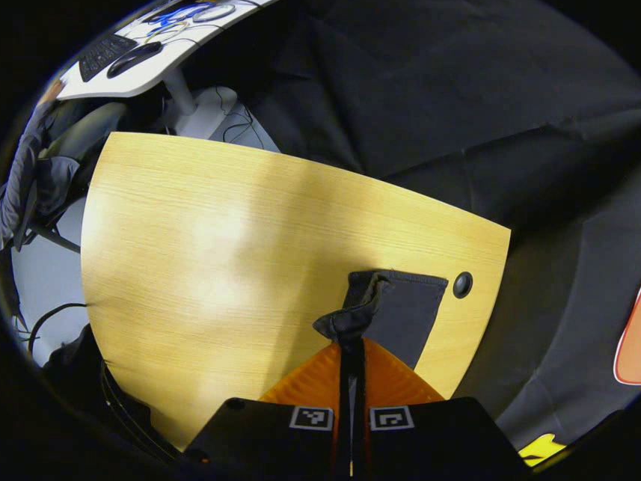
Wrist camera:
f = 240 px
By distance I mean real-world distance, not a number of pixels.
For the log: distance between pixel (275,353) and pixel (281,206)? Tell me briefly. About 225 mm.
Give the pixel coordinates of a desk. (194,220)
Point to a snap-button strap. I can't answer that: there isn't a snap-button strap in the photo.
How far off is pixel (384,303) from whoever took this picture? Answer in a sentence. The depth is 324 mm.
